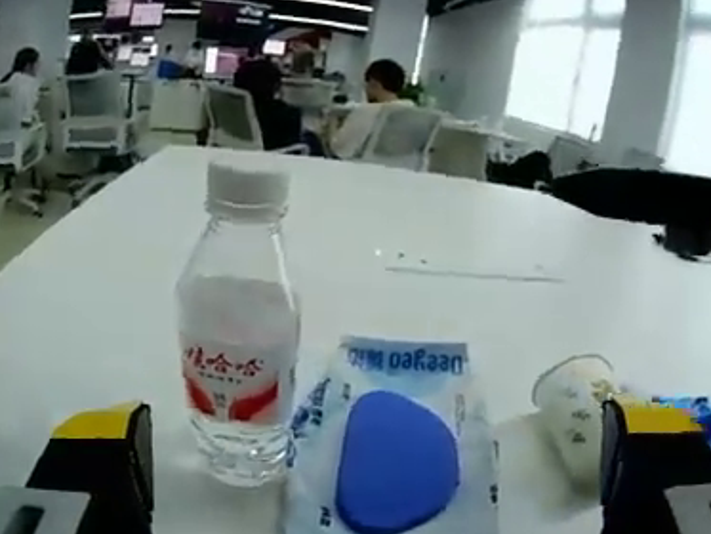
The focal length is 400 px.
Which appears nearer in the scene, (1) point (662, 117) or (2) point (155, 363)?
(2) point (155, 363)

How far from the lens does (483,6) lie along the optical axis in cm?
452.8

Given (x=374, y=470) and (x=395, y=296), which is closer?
(x=374, y=470)

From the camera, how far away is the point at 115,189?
589mm

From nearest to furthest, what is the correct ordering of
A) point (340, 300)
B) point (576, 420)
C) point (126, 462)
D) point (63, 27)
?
1. point (126, 462)
2. point (576, 420)
3. point (340, 300)
4. point (63, 27)

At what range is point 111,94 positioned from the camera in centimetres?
221.1

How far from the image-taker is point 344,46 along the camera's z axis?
5.604 metres

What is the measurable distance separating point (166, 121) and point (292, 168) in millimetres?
4433

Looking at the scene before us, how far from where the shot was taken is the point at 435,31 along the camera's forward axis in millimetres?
5810

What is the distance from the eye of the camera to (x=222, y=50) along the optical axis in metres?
2.840

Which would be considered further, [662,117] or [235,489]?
[662,117]

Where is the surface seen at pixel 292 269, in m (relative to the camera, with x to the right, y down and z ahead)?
(-0.072, 0.004, 0.457)

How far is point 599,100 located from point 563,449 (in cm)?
359.2

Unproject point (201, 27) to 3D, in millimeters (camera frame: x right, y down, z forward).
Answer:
(-1257, -1889, 2646)

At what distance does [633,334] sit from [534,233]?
34.7 cm

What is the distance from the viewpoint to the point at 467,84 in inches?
195.52

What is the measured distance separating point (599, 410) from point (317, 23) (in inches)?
253.48

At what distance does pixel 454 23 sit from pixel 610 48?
10.984 feet

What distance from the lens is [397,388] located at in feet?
0.945

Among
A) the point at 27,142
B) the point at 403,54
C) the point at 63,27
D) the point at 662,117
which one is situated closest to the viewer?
the point at 27,142

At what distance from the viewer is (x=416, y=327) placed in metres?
0.393

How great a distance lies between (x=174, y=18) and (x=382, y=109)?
4.216 meters

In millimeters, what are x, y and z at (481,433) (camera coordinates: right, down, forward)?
(85, 115, 250)
